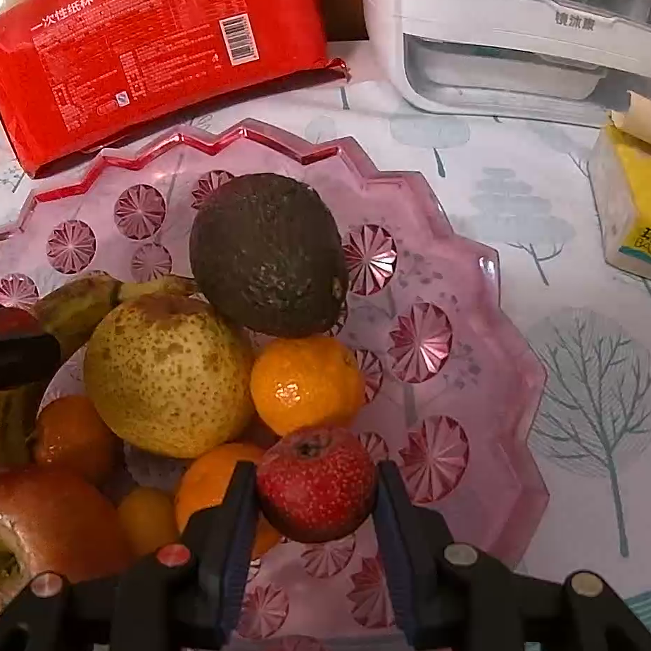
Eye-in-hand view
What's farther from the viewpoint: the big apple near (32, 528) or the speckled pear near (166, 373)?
The speckled pear.
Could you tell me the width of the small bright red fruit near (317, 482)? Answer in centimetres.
~3.1 centimetres.
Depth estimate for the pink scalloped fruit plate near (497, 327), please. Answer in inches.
~5.0 inches.
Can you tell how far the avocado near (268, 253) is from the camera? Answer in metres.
~0.128 metres.
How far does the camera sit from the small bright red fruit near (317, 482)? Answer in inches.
~4.0 inches.
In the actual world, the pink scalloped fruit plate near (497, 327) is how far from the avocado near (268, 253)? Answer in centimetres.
~7.5 centimetres.
